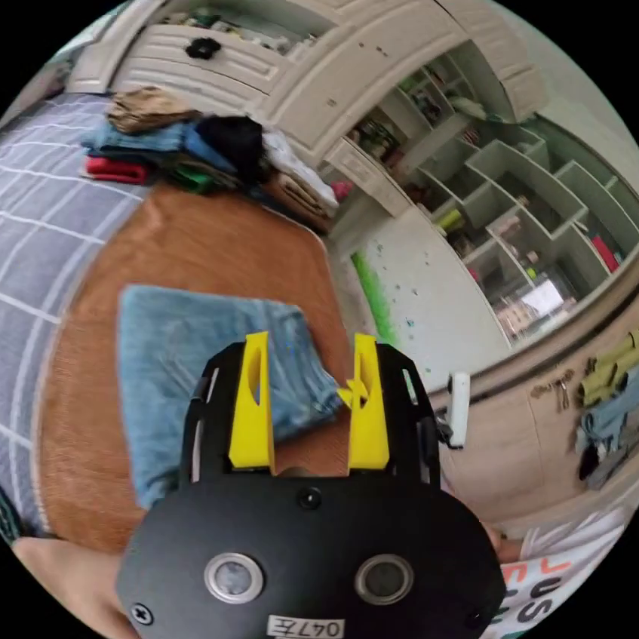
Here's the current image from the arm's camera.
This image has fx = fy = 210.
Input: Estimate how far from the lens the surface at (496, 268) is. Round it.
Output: 1.7 m
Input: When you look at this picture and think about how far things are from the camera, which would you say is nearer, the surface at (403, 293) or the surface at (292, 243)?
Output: the surface at (292, 243)
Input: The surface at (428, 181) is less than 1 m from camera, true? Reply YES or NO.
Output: NO
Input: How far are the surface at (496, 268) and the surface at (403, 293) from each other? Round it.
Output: 1.0 m
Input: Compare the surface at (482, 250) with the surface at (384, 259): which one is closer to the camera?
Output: the surface at (482, 250)
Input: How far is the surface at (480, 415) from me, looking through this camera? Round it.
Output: 1.3 m
